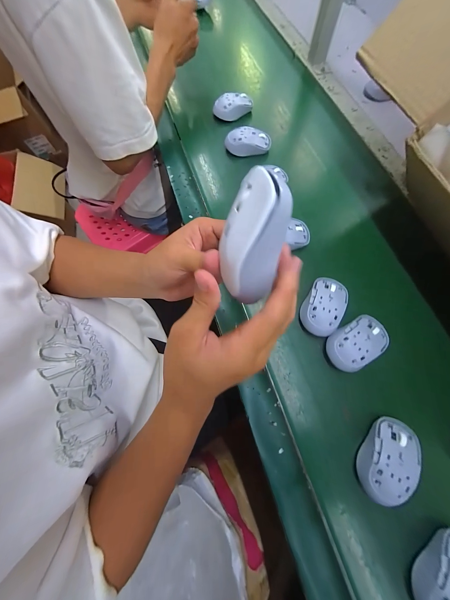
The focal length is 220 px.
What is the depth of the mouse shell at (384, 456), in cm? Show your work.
Edge pixels: (387, 416), (387, 507)
Physical span ~ 12.1 cm
Apparent span = 507 - 416 = 91 px
Distance from the camera = focal length * physical span / apparent span = 220 * 12.1 / 91 = 29.3 cm
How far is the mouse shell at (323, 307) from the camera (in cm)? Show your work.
Edge pixels: (337, 281), (310, 334)
Physical span ~ 9.8 cm
Apparent span = sqrt((337 - 310)**2 + (334 - 281)**2) = 59 px
Distance from the camera = focal length * physical span / apparent span = 220 * 9.8 / 59 = 36.5 cm
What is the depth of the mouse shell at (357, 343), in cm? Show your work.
Edge pixels: (330, 363), (384, 327)
Physical span ~ 10.1 cm
Apparent span = sqrt((384 - 330)**2 + (363 - 327)**2) = 65 px
Distance from the camera = focal length * physical span / apparent span = 220 * 10.1 / 65 = 34.2 cm
